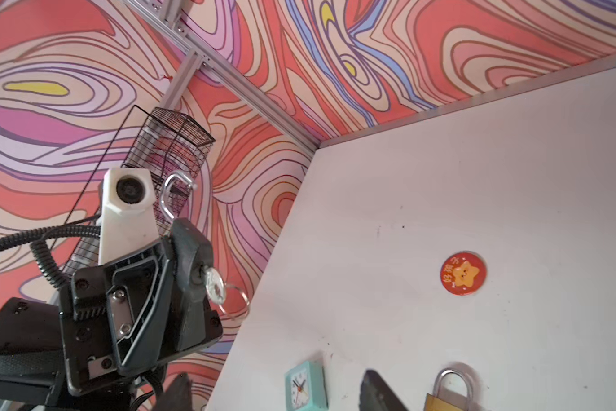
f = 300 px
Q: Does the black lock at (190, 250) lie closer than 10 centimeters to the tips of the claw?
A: Yes
